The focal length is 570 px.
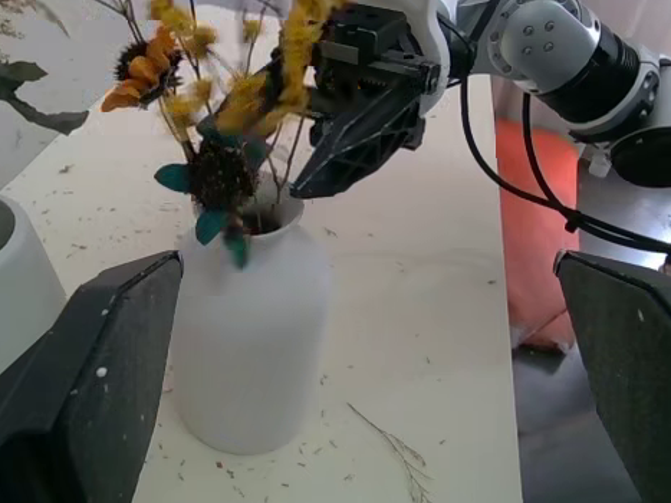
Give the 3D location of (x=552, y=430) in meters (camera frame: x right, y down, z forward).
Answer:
(0.195, 0.161, 0.521)

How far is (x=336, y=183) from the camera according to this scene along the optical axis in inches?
9.41

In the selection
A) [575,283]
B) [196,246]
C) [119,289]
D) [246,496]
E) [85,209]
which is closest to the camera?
[119,289]

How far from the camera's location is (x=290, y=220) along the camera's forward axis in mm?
230

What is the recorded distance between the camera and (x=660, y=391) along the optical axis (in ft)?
0.25

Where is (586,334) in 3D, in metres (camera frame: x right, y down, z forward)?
(0.042, 0.014, 0.096)

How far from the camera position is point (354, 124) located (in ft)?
0.77

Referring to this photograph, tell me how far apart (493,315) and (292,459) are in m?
0.17

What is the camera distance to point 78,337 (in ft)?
0.22

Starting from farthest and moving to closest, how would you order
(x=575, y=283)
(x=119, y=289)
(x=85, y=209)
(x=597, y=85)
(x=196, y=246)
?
1. (x=85, y=209)
2. (x=597, y=85)
3. (x=196, y=246)
4. (x=575, y=283)
5. (x=119, y=289)

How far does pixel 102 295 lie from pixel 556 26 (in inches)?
12.27

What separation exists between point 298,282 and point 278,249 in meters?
0.02

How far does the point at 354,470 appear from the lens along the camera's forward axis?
0.29 meters

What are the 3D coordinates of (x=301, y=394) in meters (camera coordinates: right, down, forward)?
(-0.017, 0.071, 0.282)

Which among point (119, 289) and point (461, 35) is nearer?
point (119, 289)

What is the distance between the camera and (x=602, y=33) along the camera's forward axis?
328mm

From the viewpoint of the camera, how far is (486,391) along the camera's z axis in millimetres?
338

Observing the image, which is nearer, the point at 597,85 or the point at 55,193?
the point at 597,85

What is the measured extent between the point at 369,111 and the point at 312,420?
0.560 feet

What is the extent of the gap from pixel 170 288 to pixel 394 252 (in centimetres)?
33.4

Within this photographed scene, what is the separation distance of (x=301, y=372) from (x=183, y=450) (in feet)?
0.26

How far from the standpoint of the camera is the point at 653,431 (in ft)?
0.26
